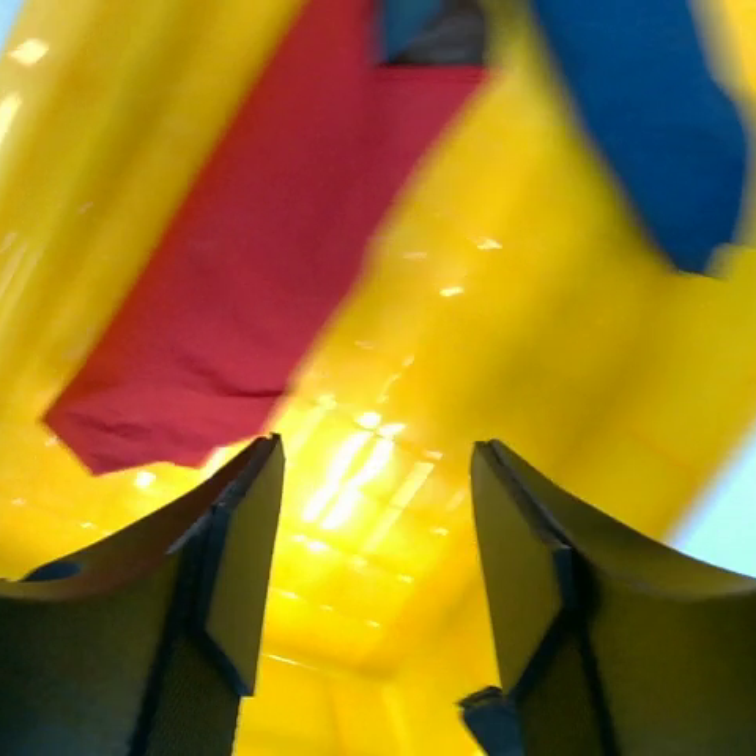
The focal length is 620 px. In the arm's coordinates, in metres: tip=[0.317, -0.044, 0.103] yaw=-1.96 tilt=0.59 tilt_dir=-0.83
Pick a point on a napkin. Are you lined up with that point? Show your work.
Napkin: at (240, 268)
Going straight down, the gripper lands at: (313, 353)
Error right in the picture ≈ -0.026 m
Error up in the picture ≈ 0.036 m
Picture right, in the arm's axes = (cos(yaw), sin(yaw)) = (cos(-1.96), sin(-1.96)) = (-0.379, -0.925)
Picture up, in the arm's axes = (-sin(yaw), cos(yaw)) = (0.925, -0.379)
Move = error right × picture right + error up × picture up = -0.026 × (-0.379, -0.925) + 0.036 × (0.925, -0.379) = (0.043, 0.010) m
Target = tip + move = (0.317, -0.044) + (0.043, 0.010) = (0.360, -0.034) m
Distance to move = √(0.043² + 0.010²) = 0.044 m
Lined up (within 0.02 m)? 0.044 ≥ 0.02, so no
